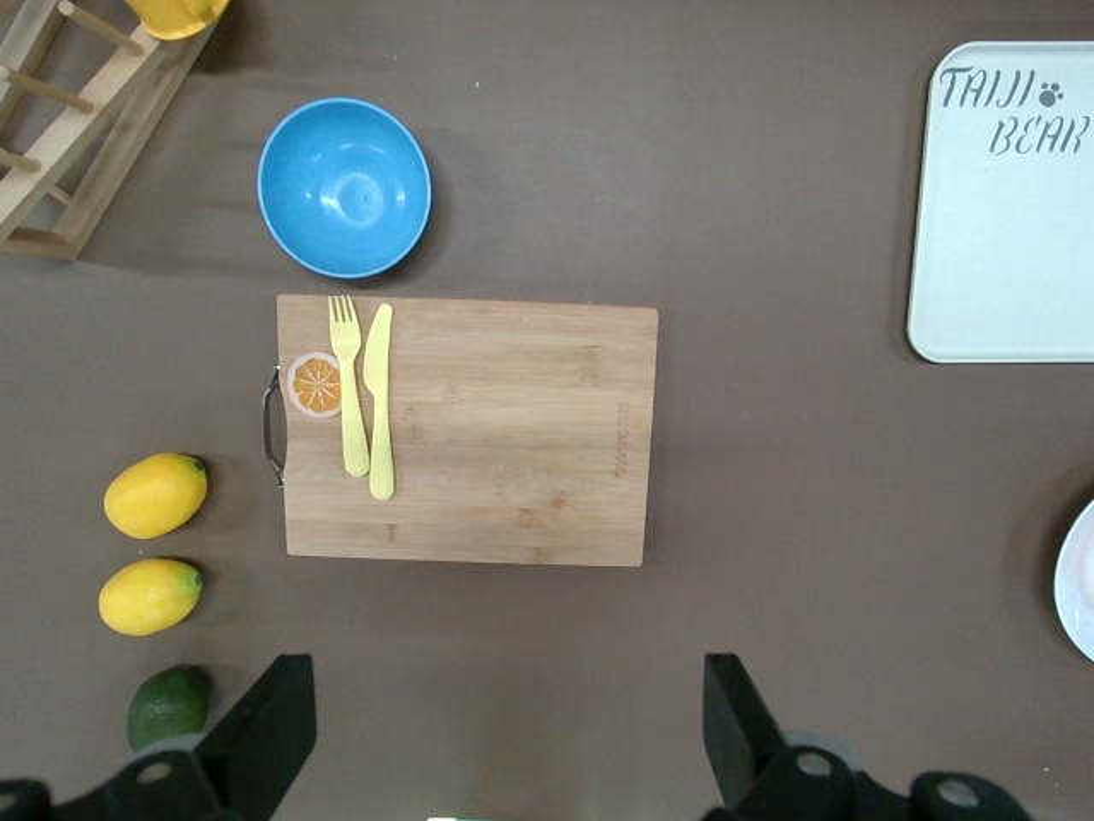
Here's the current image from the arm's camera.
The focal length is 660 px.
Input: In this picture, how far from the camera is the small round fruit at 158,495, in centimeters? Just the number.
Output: 55.9
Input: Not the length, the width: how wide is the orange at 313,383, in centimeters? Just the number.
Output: 4.7
